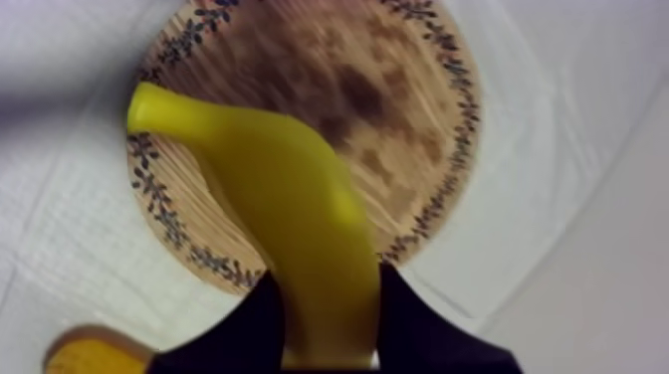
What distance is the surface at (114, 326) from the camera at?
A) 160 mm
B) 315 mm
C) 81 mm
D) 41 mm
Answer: B
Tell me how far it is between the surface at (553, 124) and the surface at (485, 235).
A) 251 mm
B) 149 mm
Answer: B
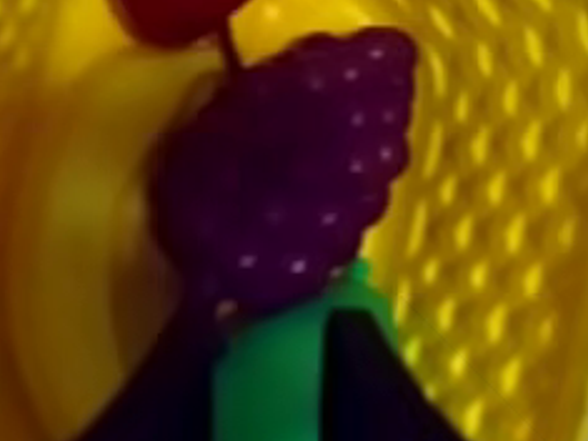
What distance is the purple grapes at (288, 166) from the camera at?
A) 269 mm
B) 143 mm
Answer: A
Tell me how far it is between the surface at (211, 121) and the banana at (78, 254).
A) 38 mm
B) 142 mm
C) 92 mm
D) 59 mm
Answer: D
